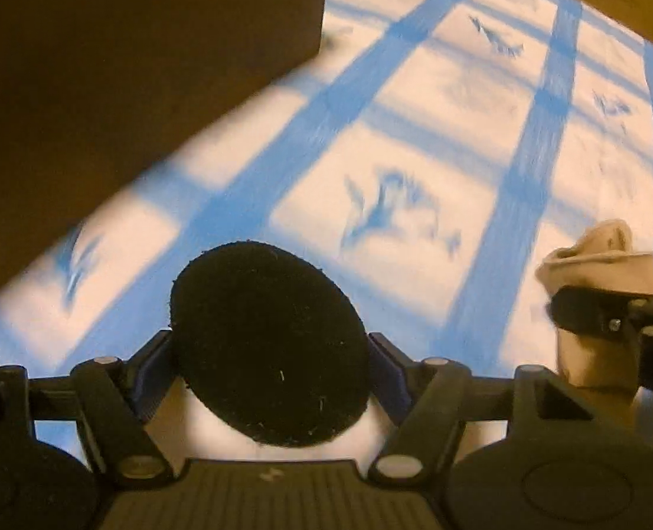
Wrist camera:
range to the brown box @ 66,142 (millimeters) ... 148
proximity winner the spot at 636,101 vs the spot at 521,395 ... spot at 521,395
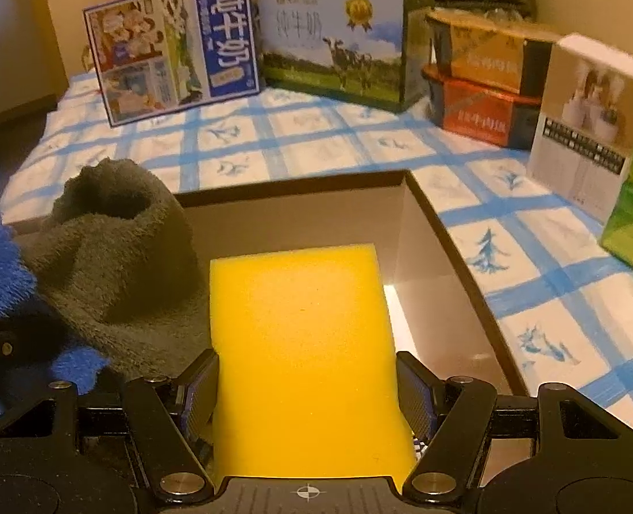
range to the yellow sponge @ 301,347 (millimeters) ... 136
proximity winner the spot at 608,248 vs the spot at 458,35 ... spot at 608,248
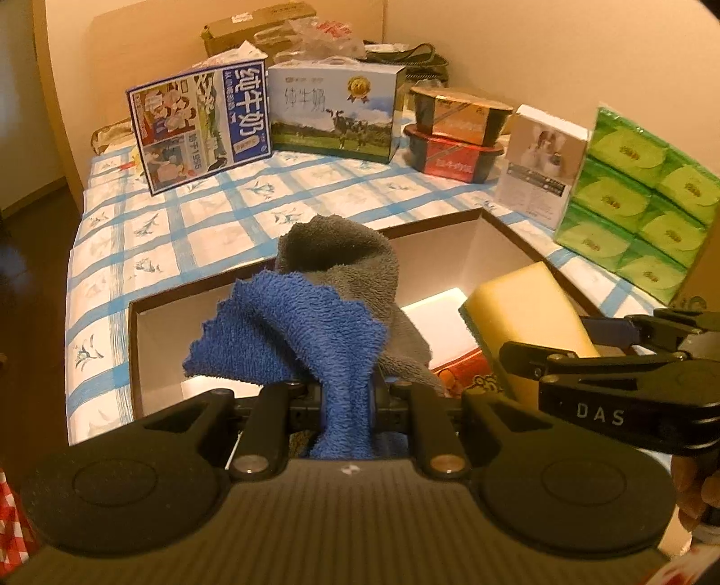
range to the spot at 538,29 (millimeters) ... 748
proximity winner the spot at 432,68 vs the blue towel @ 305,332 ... blue towel @ 305,332
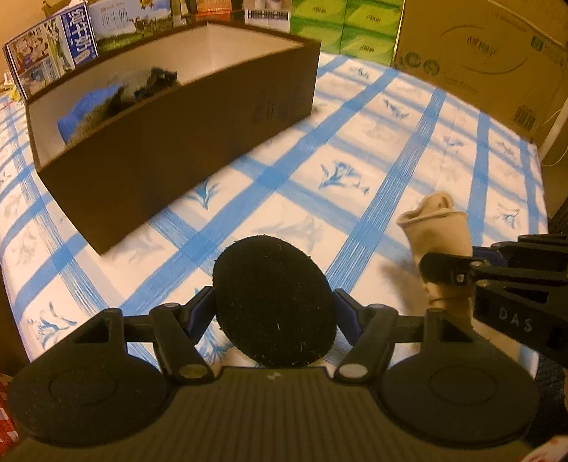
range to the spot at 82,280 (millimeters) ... 208
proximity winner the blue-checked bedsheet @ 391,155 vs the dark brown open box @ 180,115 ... dark brown open box
